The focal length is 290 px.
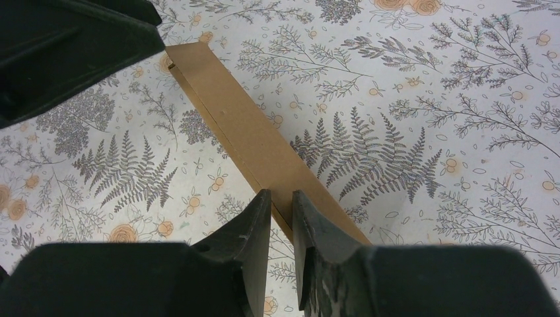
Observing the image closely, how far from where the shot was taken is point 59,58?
0.13 metres

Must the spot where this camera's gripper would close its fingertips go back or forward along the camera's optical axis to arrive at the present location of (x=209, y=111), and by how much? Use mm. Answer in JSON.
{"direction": "forward", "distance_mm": 26}

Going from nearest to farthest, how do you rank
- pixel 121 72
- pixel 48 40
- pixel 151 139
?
pixel 48 40 < pixel 151 139 < pixel 121 72

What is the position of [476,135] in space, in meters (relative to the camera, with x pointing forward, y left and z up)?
(0.274, -0.187, 0.026)

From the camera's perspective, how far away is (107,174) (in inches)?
14.05

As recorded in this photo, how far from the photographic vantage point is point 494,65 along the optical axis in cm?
28.8

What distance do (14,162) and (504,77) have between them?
617 millimetres

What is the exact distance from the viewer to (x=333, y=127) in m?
0.31

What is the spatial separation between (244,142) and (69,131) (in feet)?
1.16

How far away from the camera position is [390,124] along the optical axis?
29.5 cm

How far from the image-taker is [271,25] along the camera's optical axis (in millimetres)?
363

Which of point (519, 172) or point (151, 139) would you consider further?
point (151, 139)

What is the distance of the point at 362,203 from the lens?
0.920ft

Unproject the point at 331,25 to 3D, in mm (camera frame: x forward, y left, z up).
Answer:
(343, -59, 165)

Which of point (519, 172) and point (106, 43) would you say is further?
point (519, 172)

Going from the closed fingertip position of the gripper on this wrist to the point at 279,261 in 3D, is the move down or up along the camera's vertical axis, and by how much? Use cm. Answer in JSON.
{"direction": "down", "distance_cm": 8.1}

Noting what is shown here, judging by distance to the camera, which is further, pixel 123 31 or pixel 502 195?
pixel 502 195

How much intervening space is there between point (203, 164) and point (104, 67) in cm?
19.7

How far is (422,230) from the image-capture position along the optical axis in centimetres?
26.1

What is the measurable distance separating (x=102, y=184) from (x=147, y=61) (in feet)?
0.58

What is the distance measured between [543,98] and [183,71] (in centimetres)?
32.4

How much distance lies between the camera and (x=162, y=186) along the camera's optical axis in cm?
33.5

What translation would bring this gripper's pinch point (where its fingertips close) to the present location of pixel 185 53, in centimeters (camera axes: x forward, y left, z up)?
(5.1, 6.7, 9.5)

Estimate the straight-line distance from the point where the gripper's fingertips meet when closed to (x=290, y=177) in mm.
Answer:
15

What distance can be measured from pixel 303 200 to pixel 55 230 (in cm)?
37.6

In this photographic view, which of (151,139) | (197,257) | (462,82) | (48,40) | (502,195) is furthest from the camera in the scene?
(151,139)

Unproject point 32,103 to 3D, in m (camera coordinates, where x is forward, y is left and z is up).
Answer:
(0.134, 0.119, 0.028)
